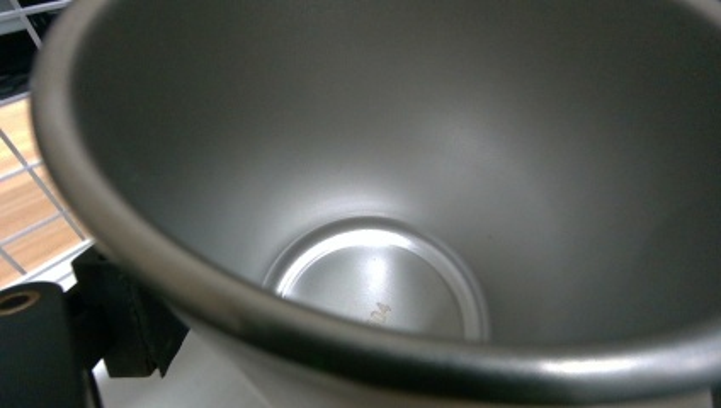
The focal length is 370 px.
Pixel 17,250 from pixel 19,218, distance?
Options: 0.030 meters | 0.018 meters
0.030 meters

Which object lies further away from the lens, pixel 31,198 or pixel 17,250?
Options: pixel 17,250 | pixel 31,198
pixel 31,198

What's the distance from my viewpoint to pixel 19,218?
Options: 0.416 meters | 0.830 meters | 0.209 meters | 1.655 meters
0.209 meters

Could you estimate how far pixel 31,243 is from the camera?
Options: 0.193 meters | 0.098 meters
0.193 meters

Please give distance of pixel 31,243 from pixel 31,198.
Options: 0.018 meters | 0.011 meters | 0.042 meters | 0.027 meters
0.042 meters

